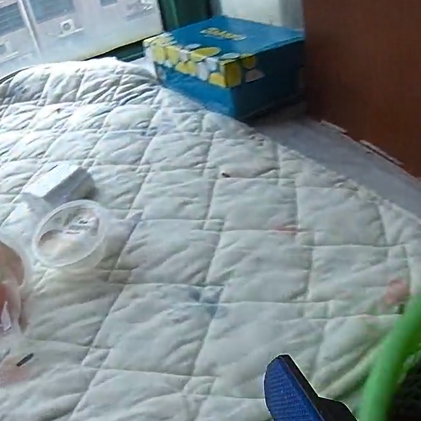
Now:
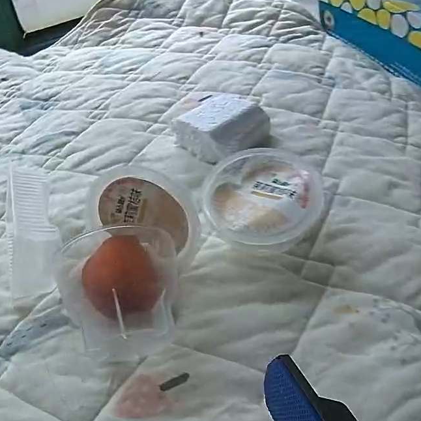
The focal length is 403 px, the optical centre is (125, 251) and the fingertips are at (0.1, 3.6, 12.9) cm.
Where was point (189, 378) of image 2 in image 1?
[34, 355]
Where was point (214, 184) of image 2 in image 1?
[40, 232]
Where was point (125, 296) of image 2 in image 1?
out of view
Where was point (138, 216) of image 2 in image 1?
out of view
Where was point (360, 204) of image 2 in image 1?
[155, 223]
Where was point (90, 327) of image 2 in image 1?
out of view
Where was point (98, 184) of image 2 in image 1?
out of view
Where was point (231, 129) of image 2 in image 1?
[60, 191]
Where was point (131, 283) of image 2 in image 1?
out of view
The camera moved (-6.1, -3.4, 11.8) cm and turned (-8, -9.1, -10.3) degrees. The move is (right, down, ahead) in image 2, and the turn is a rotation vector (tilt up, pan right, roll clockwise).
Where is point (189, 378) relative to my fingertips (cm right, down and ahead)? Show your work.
Match in image 1: (34, 355)
Lens distortion: too large to triangulate
Depth ≈ 18.7 cm
Right of the camera ≈ 3.1 cm
Down from the camera ≈ 6.2 cm
From the fingertips = (right, down, depth) - fingertips = (3.1, 6.2, 18.7) - (0.1, 3.6, 12.9) = (3.0, 2.6, 5.8) cm
If I closed now, would that point be between the fingertips? no
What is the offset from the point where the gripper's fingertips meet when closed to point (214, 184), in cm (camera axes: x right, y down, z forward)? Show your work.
Match in image 1: (40, 232)
Lens distortion: small
Corrected for the turn = (40, 232) rotated by (8, 9.1, 10.3) degrees = (114, 167)
Disparity in x = 114 - 214 = -100 px
Pixels from centre = 114 - 125 = -11 px
Depth = (focal length * move right - pixels from centre * move ahead) / disparity = (403 * (-6.1) - (-11) * 11.8) / (-100) = (-2458.3 - (-129.8)) / (-100) = -2328.5 / (-100) = 23.3 cm
Right of the camera = (x - centre x) * depth / focal length = (214 - 125) * 23.3 / 403 = 5.1 cm
Down from the camera = (y - centre y) * depth / focal length = (184 - 251) * 23.3 / 403 = -3.9 cm
From the fingertips = (right, down, depth) - fingertips = (5.1, -3.9, 23.3) - (0.1, 3.6, 12.9) = (5.0, -7.5, 10.4) cm
If I closed now, would that point be between the fingertips? no
